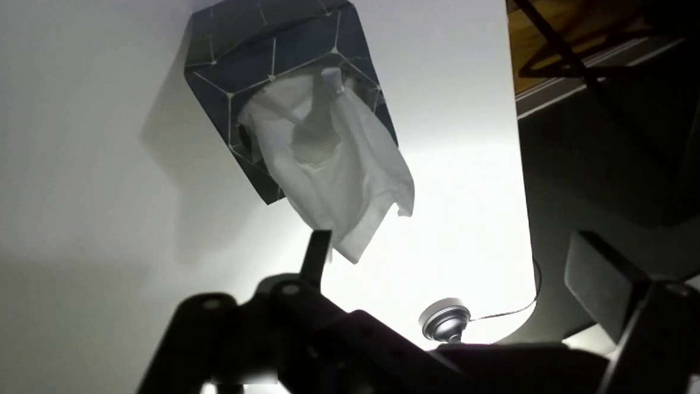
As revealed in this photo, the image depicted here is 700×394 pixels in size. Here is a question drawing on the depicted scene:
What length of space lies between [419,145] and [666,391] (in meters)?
0.442

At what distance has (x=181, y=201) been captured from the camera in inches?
18.20

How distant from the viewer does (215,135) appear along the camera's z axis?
1.411ft

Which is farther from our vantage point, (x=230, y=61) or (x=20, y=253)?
(x=20, y=253)

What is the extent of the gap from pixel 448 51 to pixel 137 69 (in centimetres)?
28.9

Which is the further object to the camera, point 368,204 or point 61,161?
point 61,161

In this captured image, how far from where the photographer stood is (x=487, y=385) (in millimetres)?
78

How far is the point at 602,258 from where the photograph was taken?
0.133 metres

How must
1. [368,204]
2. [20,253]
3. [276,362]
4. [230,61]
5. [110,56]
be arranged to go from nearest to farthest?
[276,362], [368,204], [230,61], [110,56], [20,253]

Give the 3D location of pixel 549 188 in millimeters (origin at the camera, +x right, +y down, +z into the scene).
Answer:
(627, -28, 1354)

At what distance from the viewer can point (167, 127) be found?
16.26 inches

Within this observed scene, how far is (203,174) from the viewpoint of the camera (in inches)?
17.76

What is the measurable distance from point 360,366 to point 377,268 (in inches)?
20.87

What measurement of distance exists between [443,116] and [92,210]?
376 mm

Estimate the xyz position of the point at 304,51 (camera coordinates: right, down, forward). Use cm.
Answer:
(-2.9, -9.4, 28.6)

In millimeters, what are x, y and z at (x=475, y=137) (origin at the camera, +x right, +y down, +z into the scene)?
(150, -71, 517)

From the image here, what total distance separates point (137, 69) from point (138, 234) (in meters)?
0.181

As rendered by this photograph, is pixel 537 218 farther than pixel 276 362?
Yes

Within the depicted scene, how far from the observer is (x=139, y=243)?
1.573 feet

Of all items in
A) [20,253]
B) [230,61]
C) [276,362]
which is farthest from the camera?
[20,253]

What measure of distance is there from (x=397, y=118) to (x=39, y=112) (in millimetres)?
326

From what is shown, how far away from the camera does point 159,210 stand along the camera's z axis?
462mm

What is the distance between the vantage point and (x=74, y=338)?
53.6 cm
